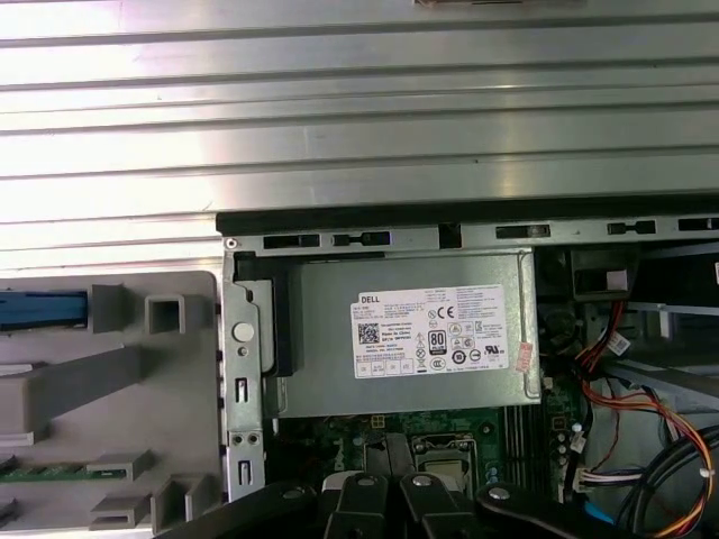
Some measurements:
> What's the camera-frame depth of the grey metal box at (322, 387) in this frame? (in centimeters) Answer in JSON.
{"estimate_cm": 21.9}
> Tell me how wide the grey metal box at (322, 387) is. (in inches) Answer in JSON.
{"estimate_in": 3.0}
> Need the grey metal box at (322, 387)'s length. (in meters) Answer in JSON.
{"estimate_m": 0.121}
